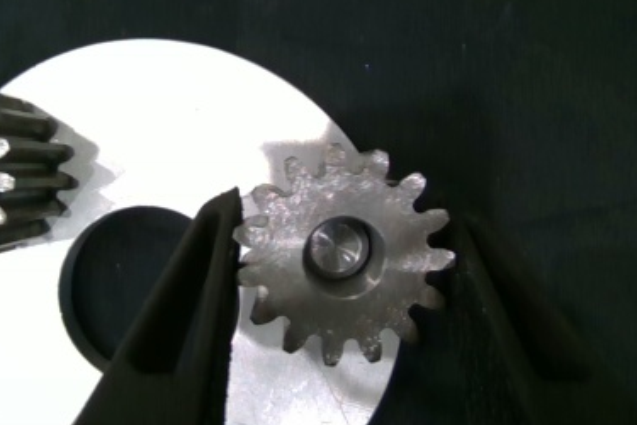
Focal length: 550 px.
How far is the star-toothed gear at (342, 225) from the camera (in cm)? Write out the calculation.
True size ≈ 3.7 cm
Edges: (336, 145), (352, 338)
Size in the image = √((352 - 336)² + (338 - 145)²) = 194 px
Depth = focal length · true size / size in the image = 550 · 3.7 / 194 = 10.5 cm
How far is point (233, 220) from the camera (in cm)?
11.2
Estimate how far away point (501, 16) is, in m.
0.146
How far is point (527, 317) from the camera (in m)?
0.090
